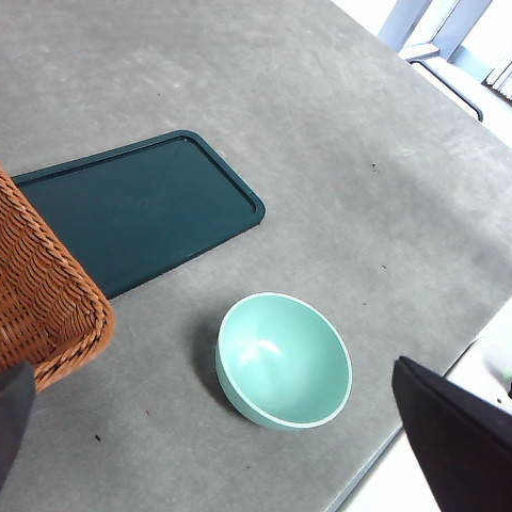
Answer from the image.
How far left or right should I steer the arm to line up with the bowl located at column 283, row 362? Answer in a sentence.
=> Measured left/right from the fingertips, the bowl located at column 283, row 362 sits 6.2 cm right.
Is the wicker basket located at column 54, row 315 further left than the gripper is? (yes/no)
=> Yes
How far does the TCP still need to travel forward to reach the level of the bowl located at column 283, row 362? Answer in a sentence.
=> The gripper's remaining advance to be level with the bowl located at column 283, row 362 is 28.5 cm.
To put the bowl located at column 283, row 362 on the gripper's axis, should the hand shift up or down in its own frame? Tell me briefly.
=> Go down.
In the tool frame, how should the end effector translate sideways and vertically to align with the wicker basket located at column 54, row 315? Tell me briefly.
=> Move 13.0 cm left and 10.9 cm down.
